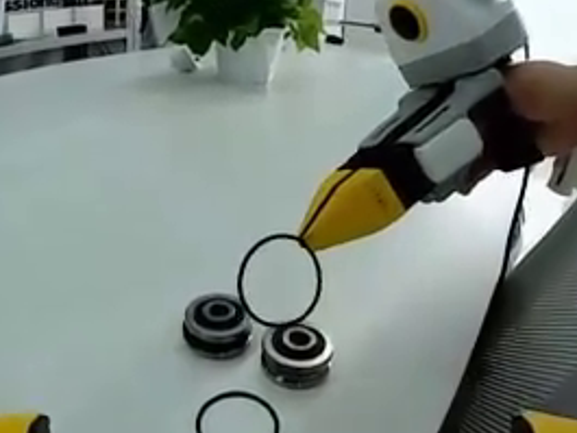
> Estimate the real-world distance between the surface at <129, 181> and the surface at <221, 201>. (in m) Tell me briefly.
It's about 0.108 m.
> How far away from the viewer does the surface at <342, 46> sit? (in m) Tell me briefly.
The surface at <342, 46> sits about 1.812 m away.
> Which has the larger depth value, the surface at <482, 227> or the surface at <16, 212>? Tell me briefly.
The surface at <482, 227>, it's more distant.
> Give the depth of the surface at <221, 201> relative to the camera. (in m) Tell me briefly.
Approximately 0.454 m.
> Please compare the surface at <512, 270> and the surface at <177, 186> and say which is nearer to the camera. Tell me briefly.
The surface at <512, 270> is nearer.
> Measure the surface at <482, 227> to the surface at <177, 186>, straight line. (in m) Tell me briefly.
I get 0.324 m.
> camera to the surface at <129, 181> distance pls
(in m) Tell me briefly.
About 0.474 m from the camera.
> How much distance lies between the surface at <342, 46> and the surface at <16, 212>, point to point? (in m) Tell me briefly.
Just about 1.657 m.
